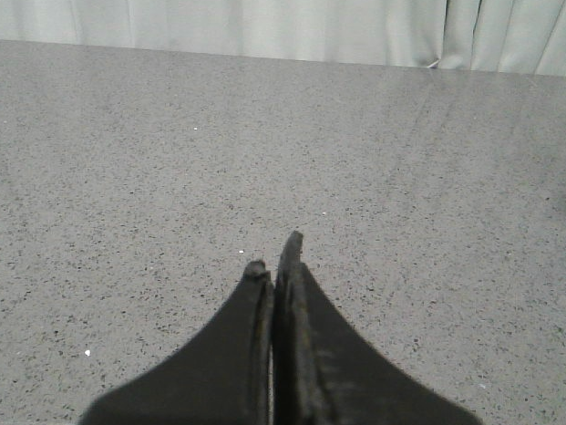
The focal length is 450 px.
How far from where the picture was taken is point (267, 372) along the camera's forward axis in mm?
88

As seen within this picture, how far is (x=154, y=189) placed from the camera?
0.442m

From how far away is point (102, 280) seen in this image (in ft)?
1.129

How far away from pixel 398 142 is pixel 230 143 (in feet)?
0.690

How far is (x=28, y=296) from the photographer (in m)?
0.327

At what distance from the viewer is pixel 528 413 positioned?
28.4cm

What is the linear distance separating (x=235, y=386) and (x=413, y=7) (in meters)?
0.785

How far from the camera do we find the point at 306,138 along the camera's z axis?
21.74 inches

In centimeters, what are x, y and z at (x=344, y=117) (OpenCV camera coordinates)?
(8.5, -13.1, 60.8)

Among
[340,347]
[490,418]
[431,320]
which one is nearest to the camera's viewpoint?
[340,347]

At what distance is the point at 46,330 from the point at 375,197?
0.311 meters

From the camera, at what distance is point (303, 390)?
7.1 cm

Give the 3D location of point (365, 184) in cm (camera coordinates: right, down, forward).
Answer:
(8.9, -3.0, 47.6)

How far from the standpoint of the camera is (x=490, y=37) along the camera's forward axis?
2.447ft

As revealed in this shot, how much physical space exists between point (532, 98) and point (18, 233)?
727 millimetres

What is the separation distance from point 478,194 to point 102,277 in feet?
1.231

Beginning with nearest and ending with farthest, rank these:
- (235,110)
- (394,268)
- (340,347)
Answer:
(340,347) → (394,268) → (235,110)

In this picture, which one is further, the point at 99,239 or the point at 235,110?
the point at 235,110

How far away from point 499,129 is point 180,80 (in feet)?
1.515

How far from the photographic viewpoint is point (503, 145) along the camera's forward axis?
1.876ft

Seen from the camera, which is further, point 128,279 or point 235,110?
point 235,110

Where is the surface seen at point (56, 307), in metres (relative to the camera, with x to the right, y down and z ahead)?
(-0.160, 0.067, 0.321)

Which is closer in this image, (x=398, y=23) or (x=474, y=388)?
(x=474, y=388)
